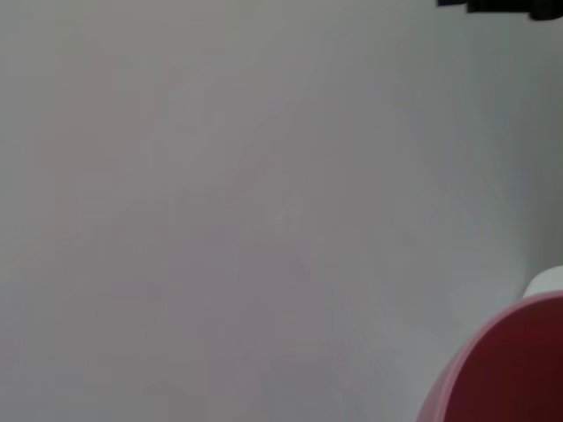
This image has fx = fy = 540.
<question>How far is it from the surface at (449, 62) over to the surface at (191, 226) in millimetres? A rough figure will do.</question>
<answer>435 millimeters</answer>
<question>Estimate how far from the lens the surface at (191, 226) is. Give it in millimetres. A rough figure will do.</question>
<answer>388 millimeters</answer>
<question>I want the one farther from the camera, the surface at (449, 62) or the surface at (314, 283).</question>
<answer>the surface at (449, 62)</answer>
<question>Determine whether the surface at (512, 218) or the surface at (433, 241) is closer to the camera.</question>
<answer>the surface at (433, 241)</answer>
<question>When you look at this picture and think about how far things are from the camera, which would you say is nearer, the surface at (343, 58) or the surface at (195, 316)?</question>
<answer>the surface at (195, 316)</answer>
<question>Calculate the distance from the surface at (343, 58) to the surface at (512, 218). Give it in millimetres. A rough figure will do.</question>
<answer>297 millimeters</answer>
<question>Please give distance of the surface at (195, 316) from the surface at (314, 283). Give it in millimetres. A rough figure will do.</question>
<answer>114 millimeters</answer>
